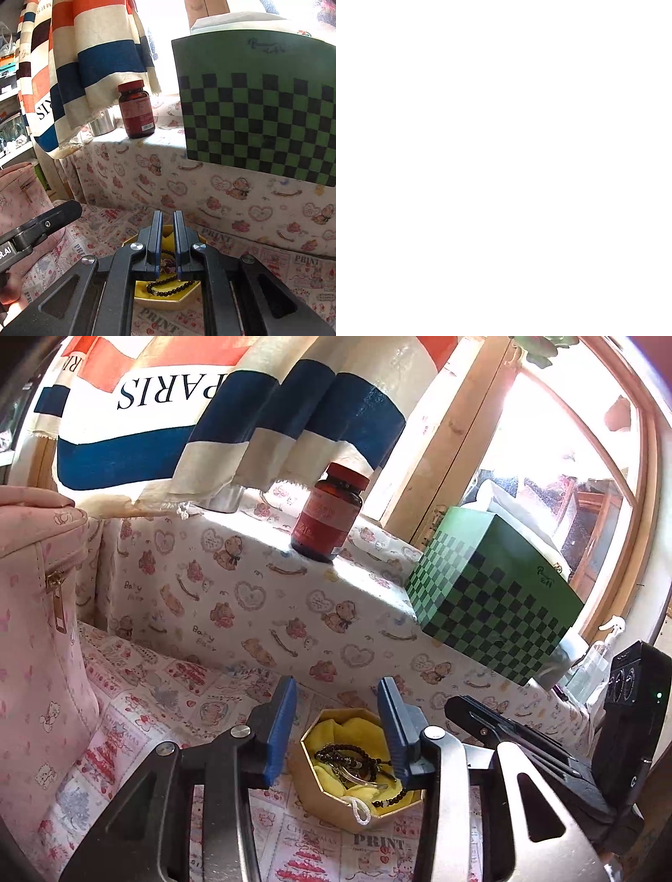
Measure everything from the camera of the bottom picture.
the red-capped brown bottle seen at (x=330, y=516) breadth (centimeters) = 5.4
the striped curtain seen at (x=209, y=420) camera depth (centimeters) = 13.2
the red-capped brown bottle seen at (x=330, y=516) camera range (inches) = 9.6
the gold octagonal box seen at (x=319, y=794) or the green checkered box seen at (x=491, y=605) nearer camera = gold octagonal box
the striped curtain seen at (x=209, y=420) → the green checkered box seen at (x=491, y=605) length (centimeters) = 29.0
